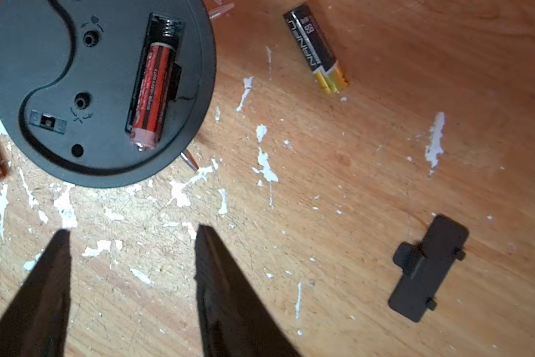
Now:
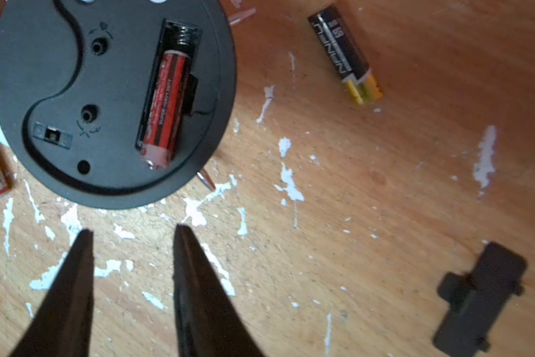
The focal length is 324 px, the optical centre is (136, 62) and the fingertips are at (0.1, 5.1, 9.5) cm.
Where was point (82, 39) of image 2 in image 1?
[75, 32]
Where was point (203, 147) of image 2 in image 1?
[186, 129]
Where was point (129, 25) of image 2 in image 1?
[118, 19]
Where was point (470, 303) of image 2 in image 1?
[420, 268]
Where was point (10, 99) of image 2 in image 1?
[7, 89]
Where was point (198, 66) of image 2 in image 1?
[182, 56]
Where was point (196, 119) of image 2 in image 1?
[180, 104]
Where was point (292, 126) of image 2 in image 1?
[268, 114]
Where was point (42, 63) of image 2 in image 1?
[37, 54]
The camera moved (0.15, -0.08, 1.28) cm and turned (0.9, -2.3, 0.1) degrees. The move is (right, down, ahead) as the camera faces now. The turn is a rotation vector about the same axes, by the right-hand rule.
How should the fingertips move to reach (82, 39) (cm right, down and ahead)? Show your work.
Same point in image 1: (75, 32)
Lens distortion: small
Corrected for the turn = (75, 32) rotated by (-0.9, 2.3, -0.1) degrees = (88, 37)
Parallax in x = 88 - 82 = 6 px, too small to triangulate
Depth by eye ≈ 15.2 cm
Right of the camera = (x - centre x) × depth / focal length = (82 - 136) × 15.2 / 324 = -2.5 cm
Down from the camera = (y - centre y) × depth / focal length = (39 - 62) × 15.2 / 324 = -1.1 cm
From the fingertips = (right, down, depth) - fingertips = (-2.5, -1.1, 15.2) - (0.1, 5.1, 9.5) = (-2.6, -6.2, 5.7) cm
Between the fingers? no
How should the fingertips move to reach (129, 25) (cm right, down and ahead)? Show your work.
Same point in image 1: (118, 19)
Lens distortion: small
Corrected for the turn = (118, 19) rotated by (-0.9, 2.3, -0.1) degrees = (131, 24)
Parallax in x = 131 - 129 = 2 px, too small to triangulate
Depth by eye ≈ 14.8 cm
Right of the camera ≈ -0.3 cm
Down from the camera ≈ -1.5 cm
From the fingertips = (right, down, depth) - fingertips = (-0.3, -1.5, 14.8) - (0.1, 5.1, 9.5) = (-0.4, -6.6, 5.3) cm
Between the fingers? no
